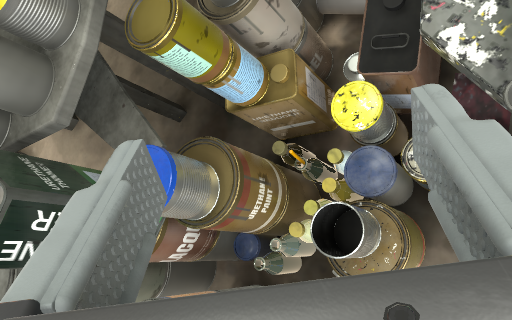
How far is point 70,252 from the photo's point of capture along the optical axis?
0.342 feet

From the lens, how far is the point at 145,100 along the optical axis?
1123 millimetres

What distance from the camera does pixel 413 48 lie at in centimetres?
71.1

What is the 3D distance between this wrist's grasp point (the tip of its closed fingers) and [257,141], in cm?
96.7

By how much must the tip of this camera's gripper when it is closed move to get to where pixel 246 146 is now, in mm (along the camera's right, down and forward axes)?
(-34, -32, 980)

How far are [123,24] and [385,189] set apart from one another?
0.57m

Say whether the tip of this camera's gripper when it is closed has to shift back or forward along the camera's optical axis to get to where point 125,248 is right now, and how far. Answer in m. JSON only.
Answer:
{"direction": "back", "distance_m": 0.027}

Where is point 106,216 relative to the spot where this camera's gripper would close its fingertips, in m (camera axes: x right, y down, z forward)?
(-0.050, 0.020, -0.038)

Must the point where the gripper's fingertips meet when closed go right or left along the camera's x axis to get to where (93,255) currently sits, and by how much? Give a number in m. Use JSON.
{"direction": "left", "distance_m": 0.049}

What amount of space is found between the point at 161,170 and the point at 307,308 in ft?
1.80

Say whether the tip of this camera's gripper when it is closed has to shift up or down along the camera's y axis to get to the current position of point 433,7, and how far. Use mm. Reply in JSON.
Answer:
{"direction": "up", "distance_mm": 116}

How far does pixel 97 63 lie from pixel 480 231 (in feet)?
2.95

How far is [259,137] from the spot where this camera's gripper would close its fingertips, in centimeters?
96.6

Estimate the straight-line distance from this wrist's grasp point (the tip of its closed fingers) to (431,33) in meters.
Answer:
0.24

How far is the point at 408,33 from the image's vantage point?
720 millimetres

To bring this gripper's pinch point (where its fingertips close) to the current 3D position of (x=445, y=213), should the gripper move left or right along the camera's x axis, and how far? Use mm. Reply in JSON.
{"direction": "right", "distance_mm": 46}

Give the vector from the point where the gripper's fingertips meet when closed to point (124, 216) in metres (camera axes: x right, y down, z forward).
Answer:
(-0.048, 0.022, -0.026)

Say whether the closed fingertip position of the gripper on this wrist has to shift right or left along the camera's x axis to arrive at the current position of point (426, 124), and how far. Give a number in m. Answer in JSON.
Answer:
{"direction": "right", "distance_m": 0.044}

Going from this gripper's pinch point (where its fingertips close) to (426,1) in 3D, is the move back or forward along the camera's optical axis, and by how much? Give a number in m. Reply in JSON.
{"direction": "forward", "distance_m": 0.180}

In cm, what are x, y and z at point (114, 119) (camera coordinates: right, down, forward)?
(-27.8, -7.9, 81.7)
